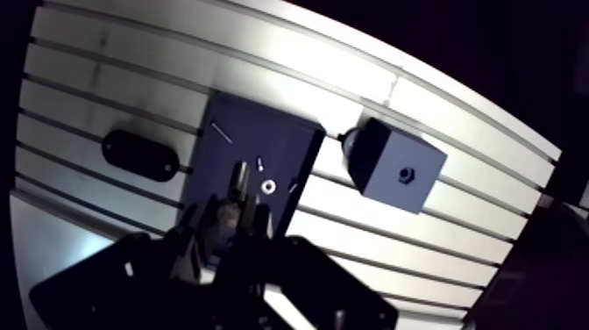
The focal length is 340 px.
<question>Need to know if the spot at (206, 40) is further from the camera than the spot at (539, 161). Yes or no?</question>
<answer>no</answer>
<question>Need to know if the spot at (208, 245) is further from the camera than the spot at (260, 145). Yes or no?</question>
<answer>no</answer>
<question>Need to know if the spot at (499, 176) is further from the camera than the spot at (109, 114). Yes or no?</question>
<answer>yes</answer>
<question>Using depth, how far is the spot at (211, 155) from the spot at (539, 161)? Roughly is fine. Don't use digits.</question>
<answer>forty-eight centimetres</answer>
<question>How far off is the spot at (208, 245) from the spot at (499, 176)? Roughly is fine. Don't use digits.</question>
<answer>forty-four centimetres</answer>
